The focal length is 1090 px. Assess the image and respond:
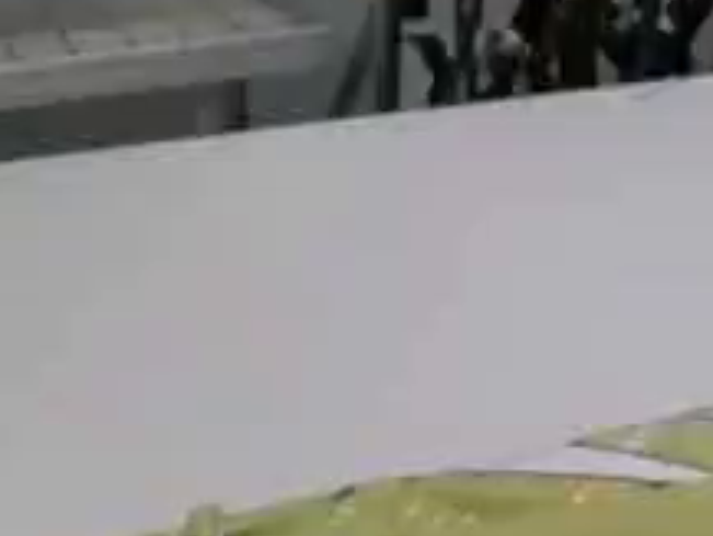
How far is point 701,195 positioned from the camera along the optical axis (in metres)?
0.536

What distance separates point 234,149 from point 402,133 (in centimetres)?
9.2

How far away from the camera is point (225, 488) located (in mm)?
319

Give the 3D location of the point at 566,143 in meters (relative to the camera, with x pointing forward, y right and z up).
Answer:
(0.598, 0.105, 0.064)

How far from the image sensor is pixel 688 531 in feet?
0.941

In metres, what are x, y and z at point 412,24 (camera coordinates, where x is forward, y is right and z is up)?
(1.316, 0.057, 0.284)

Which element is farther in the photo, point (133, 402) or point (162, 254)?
point (162, 254)

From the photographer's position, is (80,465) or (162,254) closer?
(80,465)

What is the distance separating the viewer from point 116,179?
538mm

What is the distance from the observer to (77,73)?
996 mm

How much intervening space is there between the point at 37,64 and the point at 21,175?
0.481 metres

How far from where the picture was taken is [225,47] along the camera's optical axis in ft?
3.424

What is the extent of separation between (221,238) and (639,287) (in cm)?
17.0

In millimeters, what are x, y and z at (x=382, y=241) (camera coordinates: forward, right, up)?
(482, 9, 11)

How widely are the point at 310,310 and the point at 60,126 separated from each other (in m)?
1.022

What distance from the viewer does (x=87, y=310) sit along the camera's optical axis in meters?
0.414

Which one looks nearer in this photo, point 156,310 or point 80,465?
point 80,465

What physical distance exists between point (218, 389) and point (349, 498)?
0.260 feet

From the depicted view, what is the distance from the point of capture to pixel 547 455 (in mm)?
340

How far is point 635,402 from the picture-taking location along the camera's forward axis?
1.223ft

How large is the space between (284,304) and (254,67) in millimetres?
678
